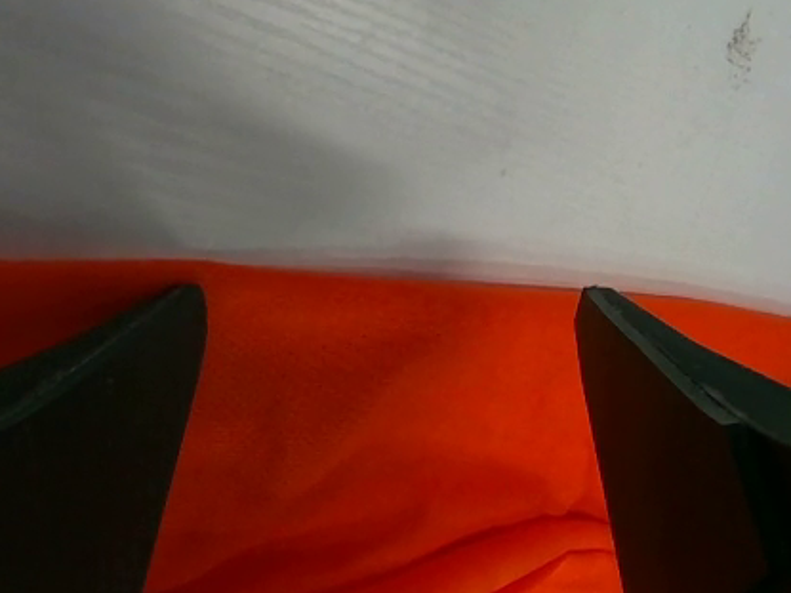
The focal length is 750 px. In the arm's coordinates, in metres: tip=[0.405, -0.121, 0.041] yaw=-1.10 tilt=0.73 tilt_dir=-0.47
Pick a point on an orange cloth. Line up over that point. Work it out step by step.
Orange cloth: at (389, 498)
Where the gripper would land: (329, 254)
Gap right in the image ≈ 0.009 m
Gap up in the image ≈ -0.073 m
Image right, in the arm's axes = (cos(yaw), sin(yaw)) = (cos(-1.10), sin(-1.10)) = (0.454, -0.891)
Image up, in the arm's axes = (-sin(yaw), cos(yaw)) = (0.891, 0.454)
Move = gap right × image right + gap up × image up = 0.009 × (0.454, -0.891) + (-0.073) × (0.891, 0.454) = (-0.061, -0.041) m
Target = tip + move = (0.405, -0.121) + (-0.061, -0.041) = (0.344, -0.162) m
Distance to move = √((-0.061)² + (-0.041)²) = 0.073 m
Lined up already (within 0.02 m)? 0.073 ≥ 0.02, so no
